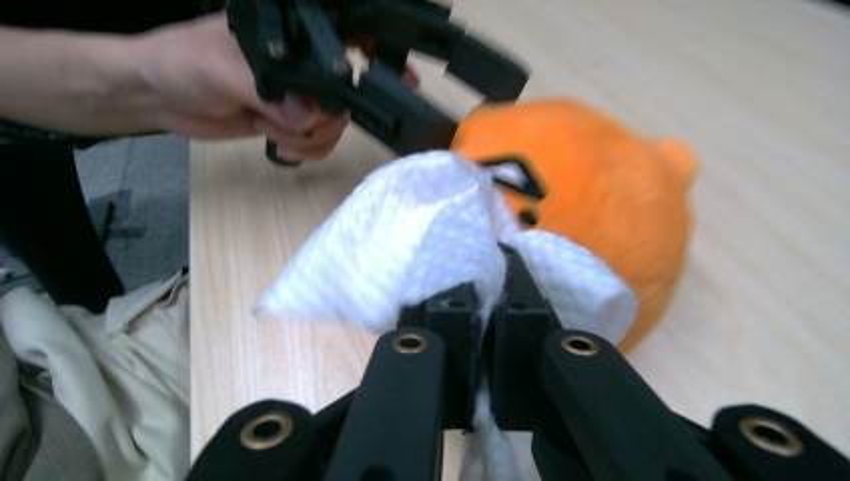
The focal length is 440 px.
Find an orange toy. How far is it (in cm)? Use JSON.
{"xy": [594, 183], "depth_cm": 14.4}
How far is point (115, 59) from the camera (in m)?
0.225
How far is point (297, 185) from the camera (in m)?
0.298
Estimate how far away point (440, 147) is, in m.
0.159
